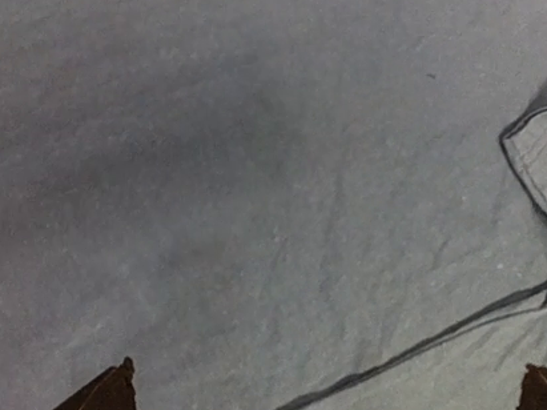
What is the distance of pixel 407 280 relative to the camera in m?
0.212

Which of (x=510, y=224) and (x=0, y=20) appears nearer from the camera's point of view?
(x=0, y=20)

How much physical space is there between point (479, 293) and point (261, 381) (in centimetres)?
11.9

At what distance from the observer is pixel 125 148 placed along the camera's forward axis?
19.7cm

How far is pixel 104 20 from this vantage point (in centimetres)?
20.0

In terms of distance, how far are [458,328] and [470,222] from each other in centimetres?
5.5

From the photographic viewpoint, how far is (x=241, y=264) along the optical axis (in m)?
0.201

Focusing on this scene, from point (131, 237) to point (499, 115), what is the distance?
0.201 meters

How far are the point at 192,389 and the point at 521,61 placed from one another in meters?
0.252

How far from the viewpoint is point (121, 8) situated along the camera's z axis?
0.201 metres

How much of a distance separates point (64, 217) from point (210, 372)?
0.310 ft

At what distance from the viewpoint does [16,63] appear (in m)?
0.192

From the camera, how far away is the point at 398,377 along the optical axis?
0.673 ft

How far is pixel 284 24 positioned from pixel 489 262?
163 mm

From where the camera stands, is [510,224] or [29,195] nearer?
[29,195]

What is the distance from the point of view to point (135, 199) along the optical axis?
0.643ft

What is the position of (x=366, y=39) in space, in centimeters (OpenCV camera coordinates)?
(4.7, -8.5, 21.8)

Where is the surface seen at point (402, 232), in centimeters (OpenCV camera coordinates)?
(6.2, 1.4, 21.3)

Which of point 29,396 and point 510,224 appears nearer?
point 29,396

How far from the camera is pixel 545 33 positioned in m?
0.237

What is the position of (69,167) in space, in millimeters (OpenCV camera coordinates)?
(-93, -16, 192)
